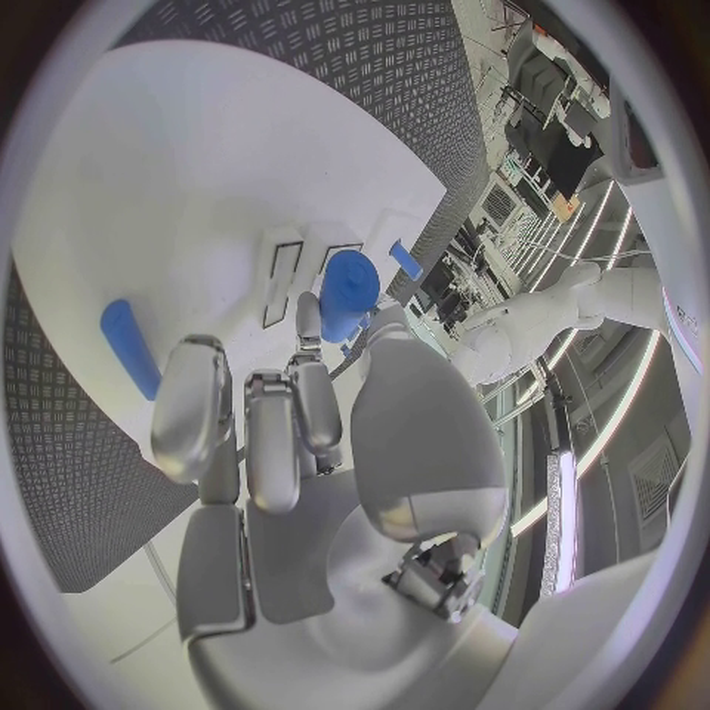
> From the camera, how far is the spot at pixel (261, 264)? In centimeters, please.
The spot at pixel (261, 264) sits about 10.3 centimeters away.
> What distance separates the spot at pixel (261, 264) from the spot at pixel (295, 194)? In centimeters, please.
Roughly 3.6 centimeters in a straight line.
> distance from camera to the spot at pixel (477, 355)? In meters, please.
The camera is 0.296 meters from the spot at pixel (477, 355).
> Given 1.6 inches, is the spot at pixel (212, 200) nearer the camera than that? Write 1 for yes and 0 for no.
0
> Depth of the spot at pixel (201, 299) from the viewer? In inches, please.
It's about 3.4 inches away.
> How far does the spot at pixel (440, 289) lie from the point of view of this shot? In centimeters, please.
It's 176.1 centimeters away.
